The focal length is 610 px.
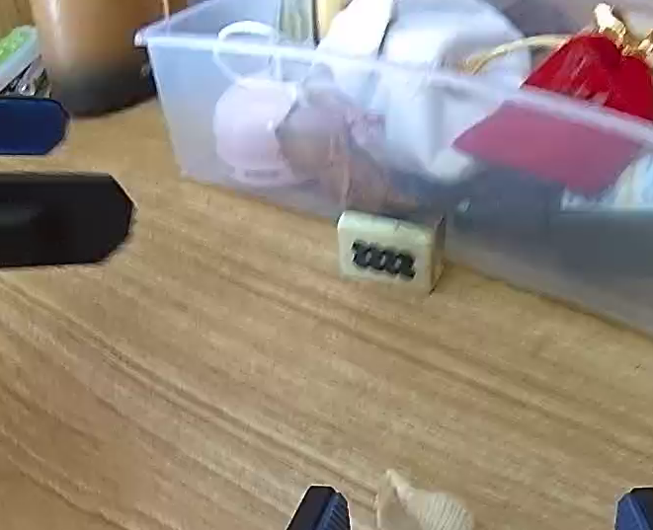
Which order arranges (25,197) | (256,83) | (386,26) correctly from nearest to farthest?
(25,197)
(256,83)
(386,26)

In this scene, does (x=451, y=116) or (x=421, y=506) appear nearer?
(x=421, y=506)

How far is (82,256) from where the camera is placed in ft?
0.389

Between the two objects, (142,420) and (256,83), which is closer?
(142,420)

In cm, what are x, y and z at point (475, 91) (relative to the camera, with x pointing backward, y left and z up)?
(-16.6, -4.0, 5.0)

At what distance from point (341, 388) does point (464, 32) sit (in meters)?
0.166

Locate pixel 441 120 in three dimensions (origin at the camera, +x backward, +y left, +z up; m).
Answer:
(-0.180, -0.033, 0.044)

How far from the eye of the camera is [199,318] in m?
0.213

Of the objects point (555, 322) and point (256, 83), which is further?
point (256, 83)

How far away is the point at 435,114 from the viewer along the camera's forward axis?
0.592 feet

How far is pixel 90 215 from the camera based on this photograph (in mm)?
117

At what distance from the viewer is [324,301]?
212 millimetres

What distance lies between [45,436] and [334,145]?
0.139 meters

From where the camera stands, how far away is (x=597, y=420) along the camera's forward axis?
0.160m

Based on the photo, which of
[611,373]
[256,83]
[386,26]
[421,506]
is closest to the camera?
[421,506]

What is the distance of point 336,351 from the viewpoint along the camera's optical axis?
19.3cm

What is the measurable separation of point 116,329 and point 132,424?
0.150 feet

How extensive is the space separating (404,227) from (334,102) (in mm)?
49

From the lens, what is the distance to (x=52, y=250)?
114mm

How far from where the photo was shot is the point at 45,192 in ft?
0.361

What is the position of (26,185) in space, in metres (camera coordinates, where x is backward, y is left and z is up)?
(-0.107, 0.058, 0.017)

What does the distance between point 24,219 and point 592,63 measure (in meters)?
0.179

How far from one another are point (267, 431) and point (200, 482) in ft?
0.082
